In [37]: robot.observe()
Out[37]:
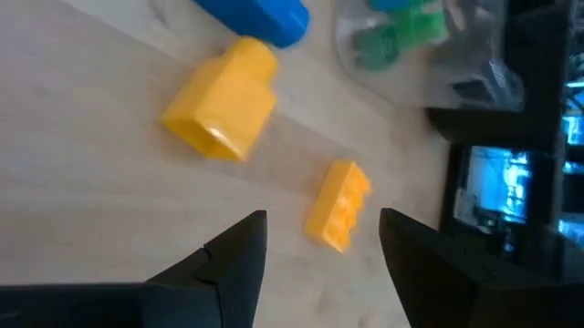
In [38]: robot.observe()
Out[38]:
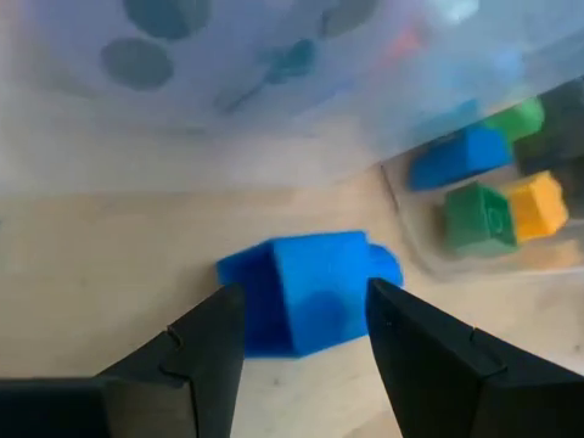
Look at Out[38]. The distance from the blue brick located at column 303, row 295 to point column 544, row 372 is five centimetres.
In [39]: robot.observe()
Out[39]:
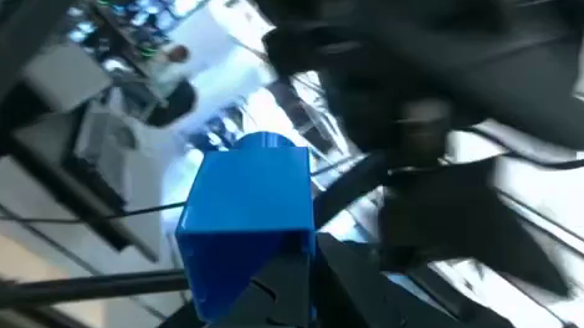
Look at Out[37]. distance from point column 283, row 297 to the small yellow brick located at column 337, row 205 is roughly eight centimetres
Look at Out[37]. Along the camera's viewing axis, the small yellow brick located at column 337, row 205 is twenty-two centimetres out.
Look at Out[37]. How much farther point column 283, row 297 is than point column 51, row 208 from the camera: ten centimetres.
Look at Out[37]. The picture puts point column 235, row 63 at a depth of thirteen centimetres.
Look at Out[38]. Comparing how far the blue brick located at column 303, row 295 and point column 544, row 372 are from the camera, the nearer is point column 544, row 372.
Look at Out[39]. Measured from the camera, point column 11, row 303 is forty centimetres away.
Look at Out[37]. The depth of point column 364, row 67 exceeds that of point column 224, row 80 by thirteen centimetres.
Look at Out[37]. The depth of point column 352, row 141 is twenty-six centimetres.
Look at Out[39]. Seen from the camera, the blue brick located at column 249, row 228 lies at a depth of ten centimetres.
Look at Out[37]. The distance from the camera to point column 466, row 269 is six centimetres.
